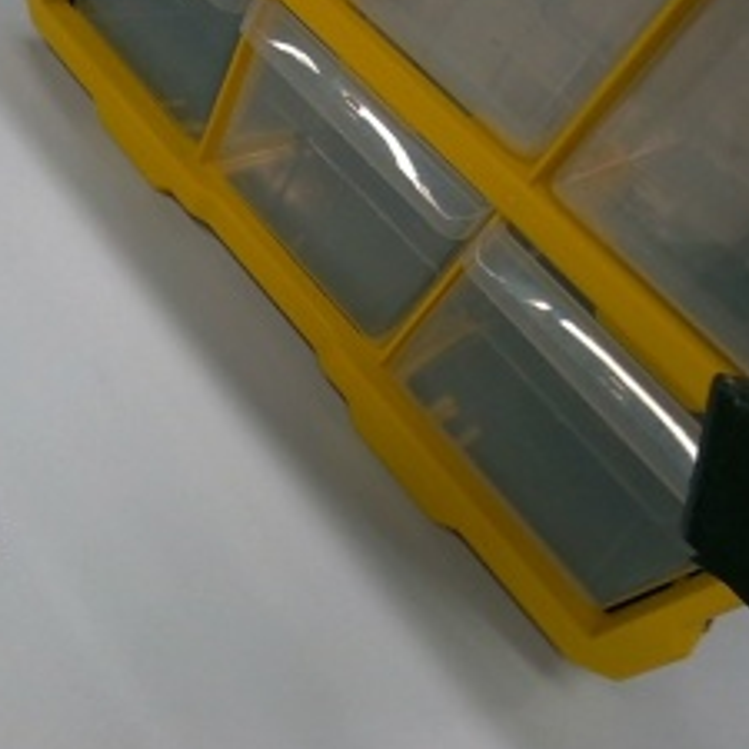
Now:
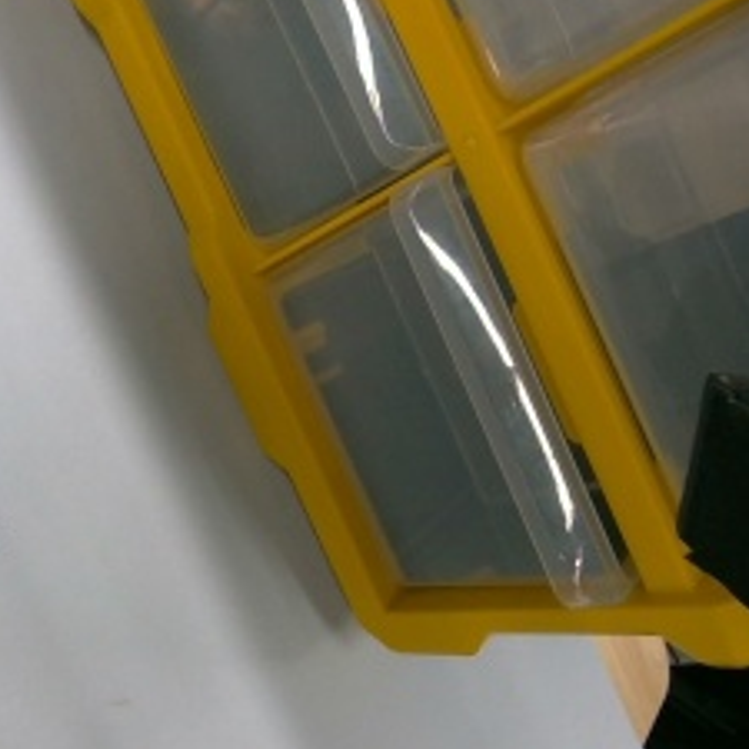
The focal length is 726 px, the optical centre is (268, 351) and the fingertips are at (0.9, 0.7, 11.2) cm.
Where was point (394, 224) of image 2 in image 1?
[475, 283]
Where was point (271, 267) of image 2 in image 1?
[390, 357]
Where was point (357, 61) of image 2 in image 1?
[402, 170]
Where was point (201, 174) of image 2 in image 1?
[314, 304]
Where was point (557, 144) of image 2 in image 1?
[580, 175]
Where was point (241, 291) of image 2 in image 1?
[370, 382]
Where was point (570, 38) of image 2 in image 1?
[563, 91]
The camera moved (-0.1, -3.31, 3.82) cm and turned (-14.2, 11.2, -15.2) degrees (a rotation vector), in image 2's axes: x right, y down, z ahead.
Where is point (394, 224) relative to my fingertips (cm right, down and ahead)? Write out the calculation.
In image 1: (475, 283)
Lens distortion: small
With the camera's turn undone = (475, 283) rotated by (14.2, -11.2, 15.2) degrees = (369, 141)
Disparity in y = 141 - 224 = -83 px
Pixels from centre = 141 - 351 = -210 px
Depth = (focal length * move down - pixels from centre * move ahead) / disparity = (726 * (-3.31) - (-210) * 3.82) / (-83) = (-2403.06 - (-802.2)) / (-83) = -1600.86 / (-83) = 19.3 cm
Right of the camera = (x - centre x) * depth / focal length = (394 - 268) * 19.3 / 726 = 3.3 cm
Down from the camera = (y - centre y) * depth / focal length = (224 - 351) * 19.3 / 726 = -3.4 cm
From the fingertips = (right, down, depth) - fingertips = (3.3, -3.4, 19.3) - (0.9, 0.7, 11.2) = (2.4, -4.1, 8.1) cm
Between the fingers? no
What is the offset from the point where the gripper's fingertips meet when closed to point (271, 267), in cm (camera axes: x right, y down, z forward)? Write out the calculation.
In image 1: (390, 357)
Lens distortion: small
With the camera's turn undone = (390, 357) rotated by (14.2, -11.2, 15.2) degrees = (267, 190)
Disparity in y = 190 - 267 = -77 px
Pixels from centre = 190 - 351 = -161 px
Depth = (focal length * move down - pixels from centre * move ahead) / disparity = (726 * (-3.31) - (-161) * 3.82) / (-77) = (-2403.06 - (-615.02)) / (-77) = -1788.04 / (-77) = 23.2 cm
Right of the camera = (x - centre x) * depth / focal length = (271 - 268) * 23.2 / 726 = 0.1 cm
Down from the camera = (y - centre y) * depth / focal length = (267 - 351) * 23.2 / 726 = -2.7 cm
From the fingertips = (right, down, depth) - fingertips = (0.1, -2.7, 23.2) - (0.9, 0.7, 11.2) = (-0.8, -3.4, 12.0) cm
Between the fingers? no
